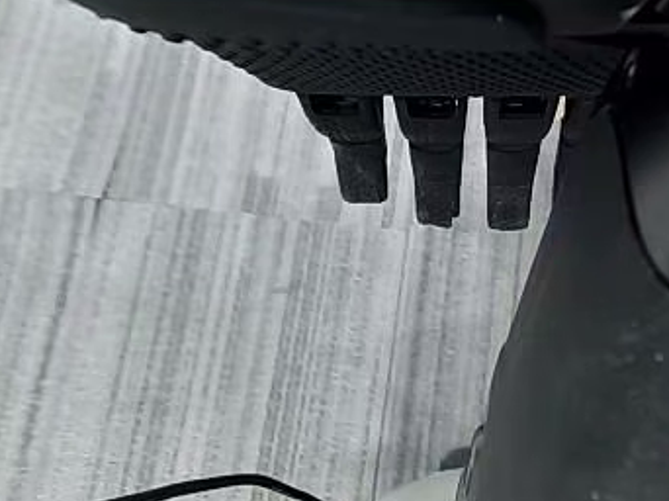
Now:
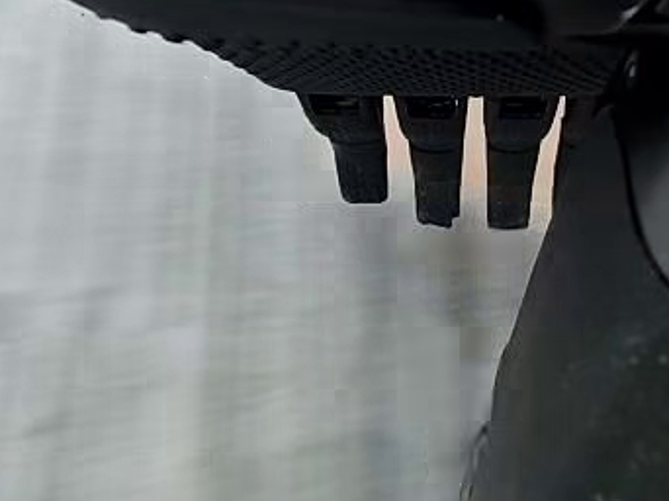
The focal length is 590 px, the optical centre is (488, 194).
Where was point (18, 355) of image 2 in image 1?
[292, 230]
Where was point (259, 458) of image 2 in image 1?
[441, 348]
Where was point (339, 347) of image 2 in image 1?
[515, 276]
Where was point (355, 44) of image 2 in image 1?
on the gripper
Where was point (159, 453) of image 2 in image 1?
[372, 324]
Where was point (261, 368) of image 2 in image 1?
[452, 279]
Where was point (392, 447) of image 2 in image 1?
hidden
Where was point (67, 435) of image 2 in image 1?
[315, 294]
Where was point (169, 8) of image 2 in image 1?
on the gripper
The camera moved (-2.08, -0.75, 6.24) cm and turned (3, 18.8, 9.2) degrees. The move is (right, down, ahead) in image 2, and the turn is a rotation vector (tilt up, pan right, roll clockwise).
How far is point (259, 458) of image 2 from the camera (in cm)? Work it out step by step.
In image 1: (441, 348)
Lens distortion: small
Without the rotation = (441, 348) rotated by (-3, -18.8, -9.2) degrees = (263, 418)
Disparity in y = 418 - 458 = -40 px
Pixels from centre = 418 - 194 = 224 px
Depth = (focal length * move down - pixels from centre * move ahead) / disparity = (590 * (-0.75) - 224 * 6.24) / (-40) = (-442.5 - 1397.76) / (-40) = -1840.26 / (-40) = 46.0 cm
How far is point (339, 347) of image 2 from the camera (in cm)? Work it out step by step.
In image 1: (515, 276)
Lens distortion: small
Without the rotation = (515, 276) rotated by (-3, -18.8, -9.2) degrees = (333, 322)
Disparity in y = 322 - 347 = -25 px
Pixels from centre = 322 - 194 = 128 px
Depth = (focal length * move down - pixels from centre * move ahead) / disparity = (590 * (-0.75) - 128 * 6.24) / (-25) = (-442.5 - 798.72) / (-25) = -1241.22 / (-25) = 49.6 cm
